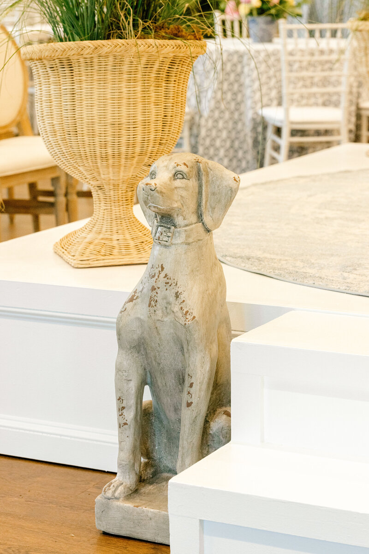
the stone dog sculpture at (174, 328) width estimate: 0.8 ft
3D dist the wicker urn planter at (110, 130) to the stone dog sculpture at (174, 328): 1.8 ft
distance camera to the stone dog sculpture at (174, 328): 7.7 ft
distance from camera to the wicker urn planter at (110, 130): 8.7 ft
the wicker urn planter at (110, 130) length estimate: 1.8 ft
